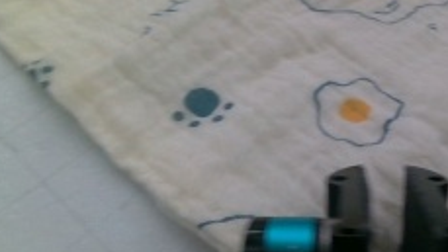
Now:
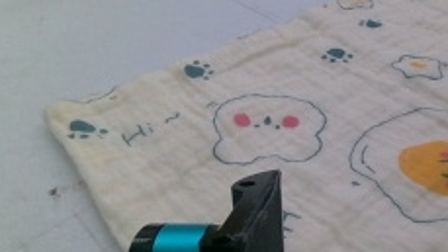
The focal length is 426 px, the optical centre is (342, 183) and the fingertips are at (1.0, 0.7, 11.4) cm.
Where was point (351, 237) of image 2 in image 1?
[238, 12]
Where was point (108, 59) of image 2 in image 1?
out of view
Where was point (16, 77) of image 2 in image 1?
out of view
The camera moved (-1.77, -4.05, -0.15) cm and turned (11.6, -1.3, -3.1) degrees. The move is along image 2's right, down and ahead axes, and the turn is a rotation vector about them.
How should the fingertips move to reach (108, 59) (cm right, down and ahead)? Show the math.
Same point in image 1: out of view, so can't triangulate
Depth ≈ 23.9 cm
Right of the camera ≈ -13.3 cm
Down from the camera ≈ -7.0 cm
Offset = (right, down, depth) - fingertips = (-13.3, -7.0, 23.9) - (1.0, 0.7, 11.4) = (-14.3, -7.7, 12.5) cm
Between the fingers? no
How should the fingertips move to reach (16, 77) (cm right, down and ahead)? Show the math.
Same point in image 1: out of view, so can't triangulate
Depth ≈ 22.6 cm
Right of the camera ≈ -17.5 cm
Down from the camera ≈ -5.7 cm
Offset = (right, down, depth) - fingertips = (-17.5, -5.7, 22.6) - (1.0, 0.7, 11.4) = (-18.5, -6.4, 11.2) cm
Between the fingers? no
